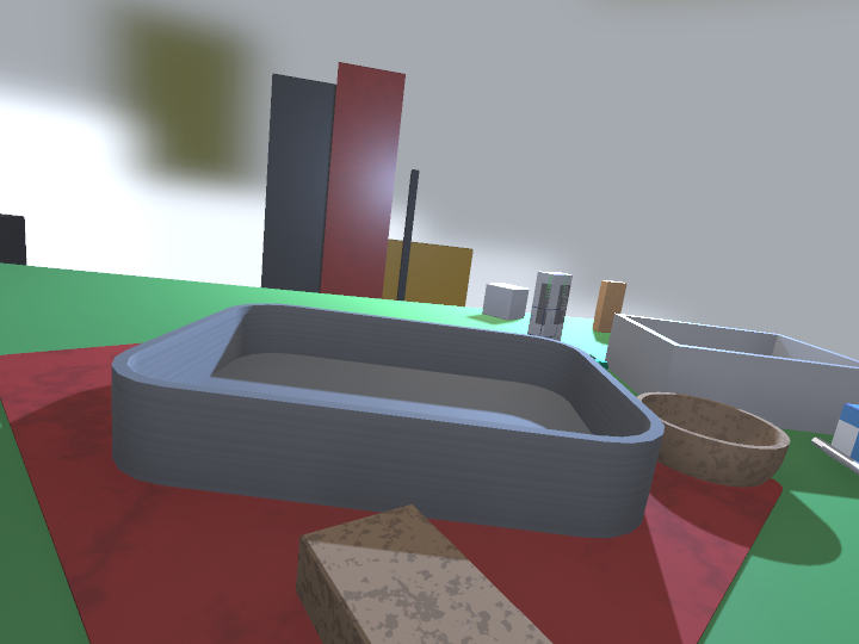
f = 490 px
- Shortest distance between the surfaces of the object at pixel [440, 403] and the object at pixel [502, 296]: 26cm
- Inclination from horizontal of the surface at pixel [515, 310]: 89 degrees
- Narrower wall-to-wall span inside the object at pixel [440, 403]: 16cm
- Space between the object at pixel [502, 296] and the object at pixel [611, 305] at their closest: 9cm
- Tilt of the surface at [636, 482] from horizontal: 89 degrees
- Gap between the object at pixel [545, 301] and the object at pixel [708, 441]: 19cm
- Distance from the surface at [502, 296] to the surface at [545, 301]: 13cm
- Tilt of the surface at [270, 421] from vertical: 0 degrees
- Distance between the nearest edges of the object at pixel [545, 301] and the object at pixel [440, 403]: 15cm
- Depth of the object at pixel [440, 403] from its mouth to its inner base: 3cm
